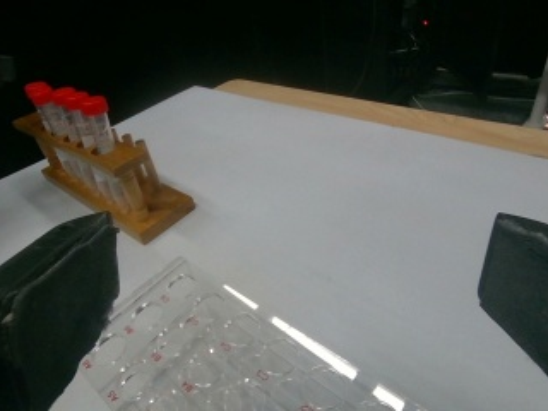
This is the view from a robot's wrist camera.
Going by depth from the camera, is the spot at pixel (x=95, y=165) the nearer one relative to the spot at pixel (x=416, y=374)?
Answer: No
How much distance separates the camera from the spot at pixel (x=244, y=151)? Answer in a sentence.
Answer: The z-distance from the camera to the spot at pixel (x=244, y=151) is 0.470 m.
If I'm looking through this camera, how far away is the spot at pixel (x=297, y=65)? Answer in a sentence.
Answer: The range from the camera to the spot at pixel (x=297, y=65) is 1.753 m.
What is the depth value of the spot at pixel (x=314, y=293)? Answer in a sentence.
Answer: The camera sees the spot at pixel (x=314, y=293) at a depth of 0.280 m.
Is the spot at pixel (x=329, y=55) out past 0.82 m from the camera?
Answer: Yes
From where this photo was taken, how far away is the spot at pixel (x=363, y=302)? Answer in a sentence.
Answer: In this image, the depth of the spot at pixel (x=363, y=302) is roughly 0.268 m.
